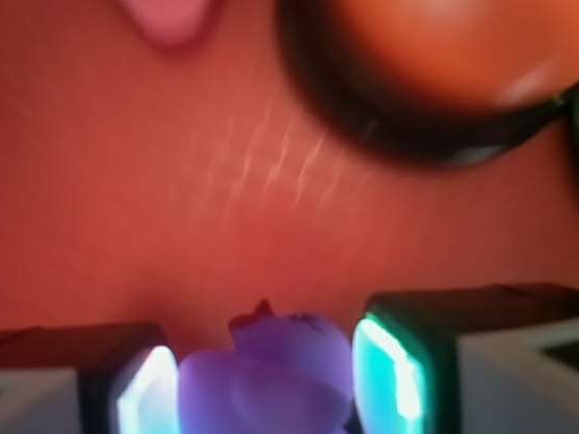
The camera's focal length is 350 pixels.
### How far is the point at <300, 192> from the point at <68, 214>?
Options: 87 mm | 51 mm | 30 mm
87 mm

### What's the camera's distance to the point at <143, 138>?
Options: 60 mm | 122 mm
122 mm

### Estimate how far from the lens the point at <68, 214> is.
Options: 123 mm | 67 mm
123 mm

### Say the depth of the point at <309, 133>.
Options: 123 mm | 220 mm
123 mm

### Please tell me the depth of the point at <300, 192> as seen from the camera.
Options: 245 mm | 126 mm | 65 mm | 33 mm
126 mm

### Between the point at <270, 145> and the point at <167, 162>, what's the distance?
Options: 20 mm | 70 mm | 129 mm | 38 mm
38 mm

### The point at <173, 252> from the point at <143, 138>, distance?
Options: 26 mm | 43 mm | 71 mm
43 mm

